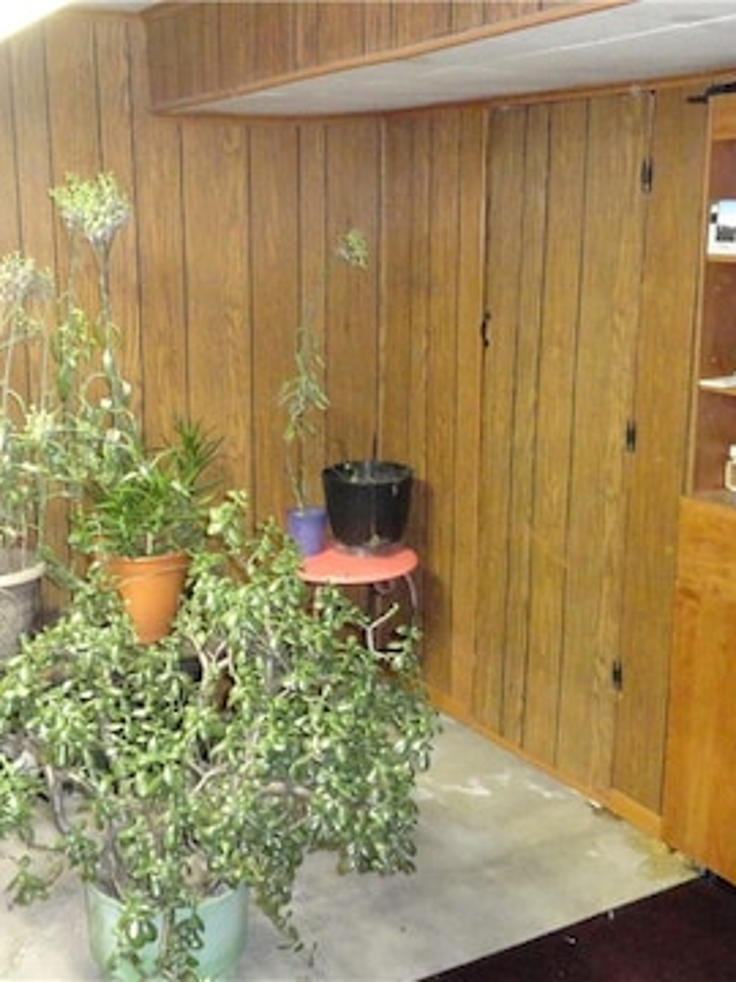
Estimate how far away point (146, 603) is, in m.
3.21
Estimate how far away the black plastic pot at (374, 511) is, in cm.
361.3
